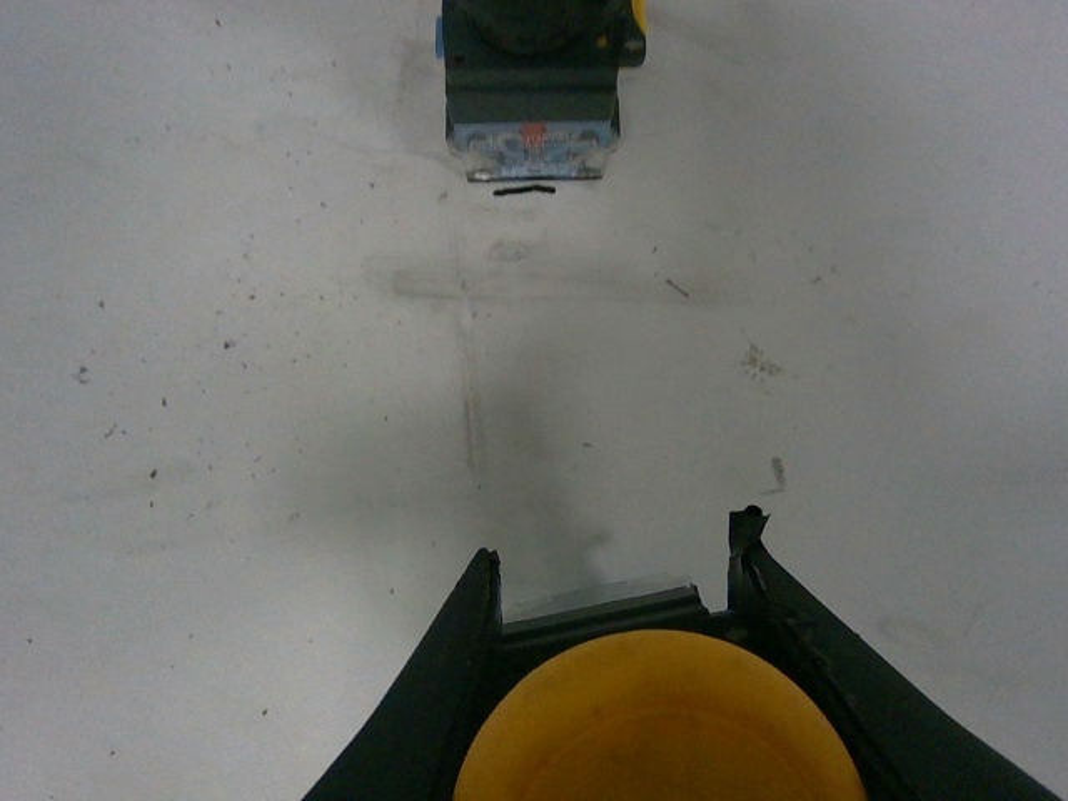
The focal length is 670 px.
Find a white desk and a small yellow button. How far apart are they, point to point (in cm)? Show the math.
White desk: at (251, 418), depth: about 15.1 cm
Small yellow button: at (659, 716), depth: about 6.0 cm
Gap across the image: about 8.0 cm
Depth gap = 15.1 - 6.0 = 9.1 cm
Distance = sqrt(gap across the image^2 + depth gap^2) = sqrt(8.0^2 + 9.1^2) = 12.1 cm
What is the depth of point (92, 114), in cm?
16.2
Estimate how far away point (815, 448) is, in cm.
14.8
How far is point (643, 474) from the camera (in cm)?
14.8
